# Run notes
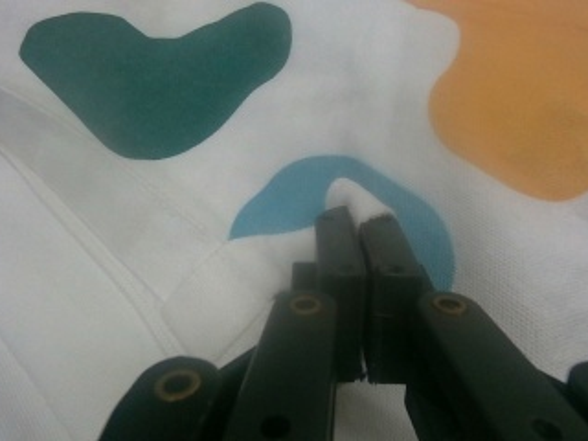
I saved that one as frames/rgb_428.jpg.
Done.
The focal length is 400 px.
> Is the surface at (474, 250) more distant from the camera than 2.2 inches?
yes
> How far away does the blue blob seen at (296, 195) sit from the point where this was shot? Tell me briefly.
Close to 4.2 inches.
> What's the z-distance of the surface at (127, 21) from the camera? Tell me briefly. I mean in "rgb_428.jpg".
I'd estimate 7.3 inches.
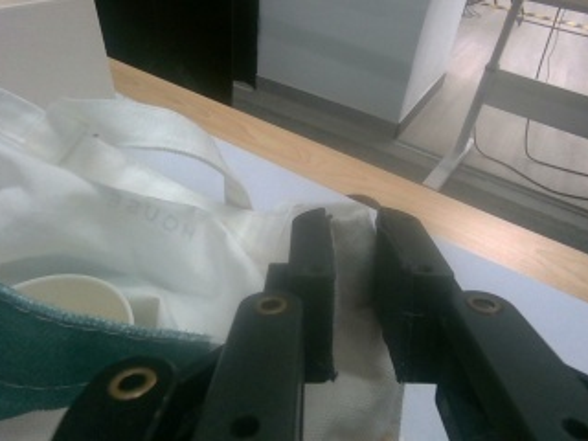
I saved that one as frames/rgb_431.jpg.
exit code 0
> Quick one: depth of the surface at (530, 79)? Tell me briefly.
Looks like 54.9 inches.
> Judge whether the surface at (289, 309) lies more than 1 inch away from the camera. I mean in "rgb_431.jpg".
yes
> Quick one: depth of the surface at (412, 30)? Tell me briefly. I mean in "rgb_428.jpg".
Roughly 5.4 inches from the viewpoint.
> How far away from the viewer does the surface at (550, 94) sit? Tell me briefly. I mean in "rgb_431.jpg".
Estimated at 54.7 inches.
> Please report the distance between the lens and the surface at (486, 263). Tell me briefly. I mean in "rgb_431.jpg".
I'd estimate 13.9 inches.
